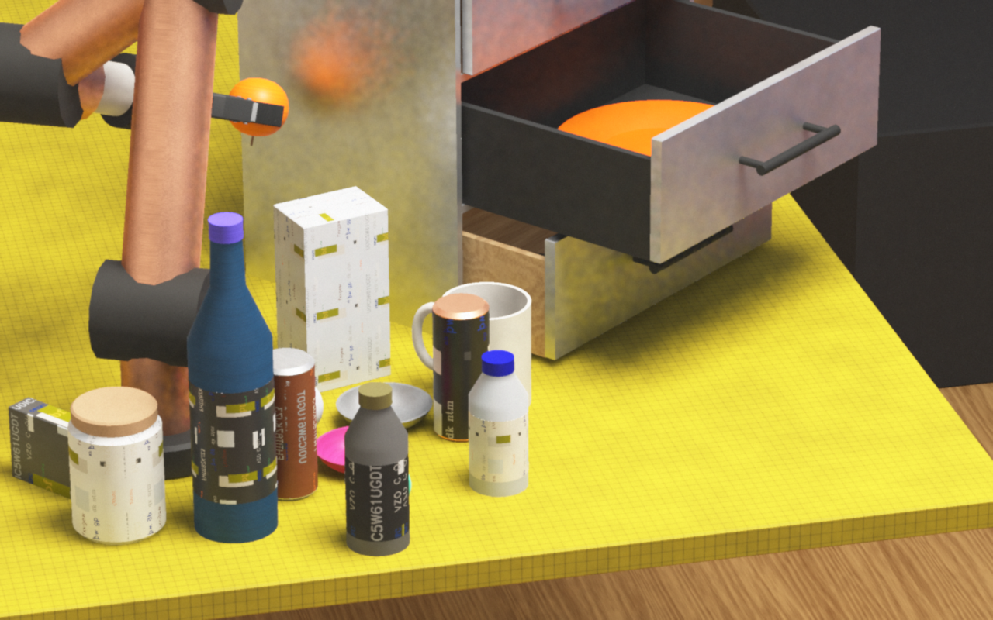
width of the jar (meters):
0.08
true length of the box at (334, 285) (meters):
0.19
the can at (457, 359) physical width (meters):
0.05
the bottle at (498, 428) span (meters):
0.14
